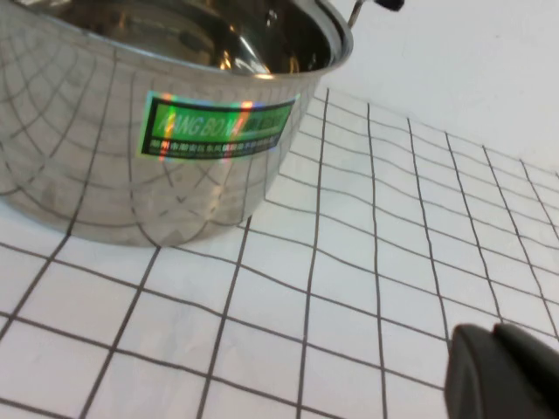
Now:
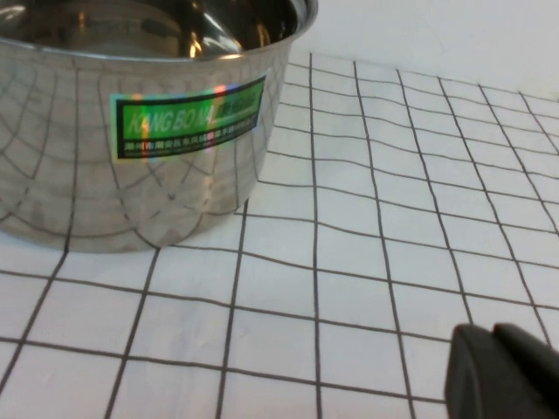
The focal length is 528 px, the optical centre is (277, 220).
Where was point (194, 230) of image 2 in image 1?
[196, 236]
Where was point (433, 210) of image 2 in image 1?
[427, 256]
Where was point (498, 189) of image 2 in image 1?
[490, 247]
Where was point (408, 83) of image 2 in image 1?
[416, 132]
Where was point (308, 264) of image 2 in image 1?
[303, 287]
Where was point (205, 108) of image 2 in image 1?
[234, 120]
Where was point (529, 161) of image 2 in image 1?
[523, 226]
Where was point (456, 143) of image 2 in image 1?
[456, 197]
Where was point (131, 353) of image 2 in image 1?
[119, 346]
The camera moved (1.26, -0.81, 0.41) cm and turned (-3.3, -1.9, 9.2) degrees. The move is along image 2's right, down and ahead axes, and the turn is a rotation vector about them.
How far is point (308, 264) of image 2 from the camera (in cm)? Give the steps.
Match in image 1: (303, 287)
Lens distortion: small
Corrected for the turn = (303, 287) rotated by (3.3, 1.9, -9.2) degrees = (328, 250)
Parallax in x = 328 - 308 = 20 px
Pixels from centre = 328 - 277 = 51 px
Depth = (focal length · move right - pixels from centre · move ahead) / parallax = (528 · 1.26 - 51 · 0.41) / 20 = (665.28 - 20.91) / 20 = 644.37 / 20 = 32.2 cm
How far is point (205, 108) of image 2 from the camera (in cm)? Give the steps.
Match in image 1: (234, 120)
Lens distortion: small
Corrected for the turn = (234, 120) rotated by (3.3, 1.9, -9.2) degrees = (233, 95)
Parallax in x = 233 - 205 = 28 px
Pixels from centre = 233 - 277 = -44 px
Depth = (focal length · move right - pixels from centre · move ahead) / parallax = (528 · 1.26 - (-44) · 0.41) / 28 = (665.28 - (-18.04)) / 28 = 683.32 / 28 = 24.4 cm
